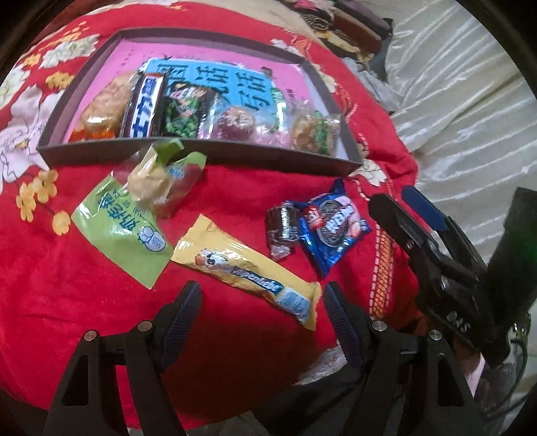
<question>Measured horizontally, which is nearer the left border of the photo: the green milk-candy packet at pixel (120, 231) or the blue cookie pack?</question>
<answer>the green milk-candy packet</answer>
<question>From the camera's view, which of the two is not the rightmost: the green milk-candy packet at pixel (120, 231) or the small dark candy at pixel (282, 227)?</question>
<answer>the green milk-candy packet</answer>
